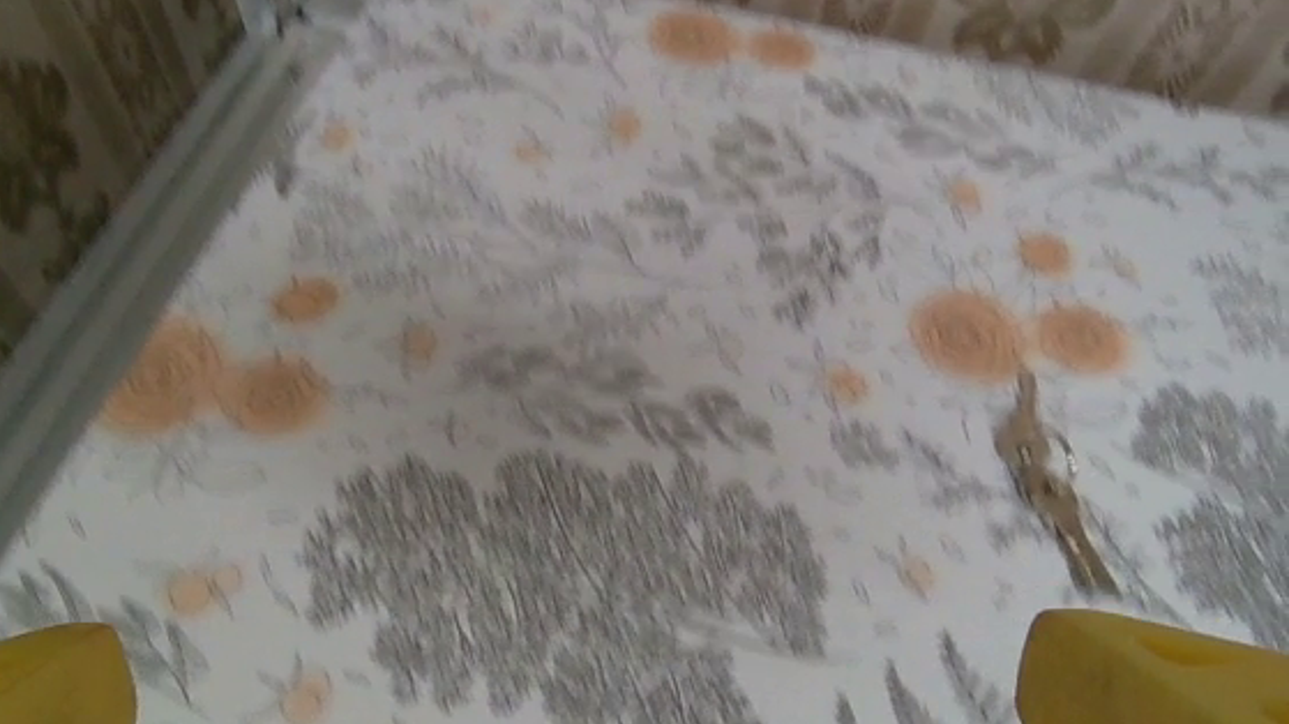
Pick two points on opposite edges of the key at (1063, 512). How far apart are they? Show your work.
True span ≈ 6.3 cm
Opposite edges: (1013, 408), (1101, 590)
Apparent span = √((1101 - 1013)² + (590 - 408)²) = 202 px
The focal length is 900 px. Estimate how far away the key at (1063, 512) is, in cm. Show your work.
Distance = focal length · true span / apparent span = 900 · 6.3 / 202 = 28.1 cm
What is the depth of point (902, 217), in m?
0.350
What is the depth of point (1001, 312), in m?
0.326
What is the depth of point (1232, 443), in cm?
29.8
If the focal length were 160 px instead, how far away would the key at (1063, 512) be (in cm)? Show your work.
Distance = focal length · true span / apparent span = 160 · 6.3 / 202 = 5.0 cm
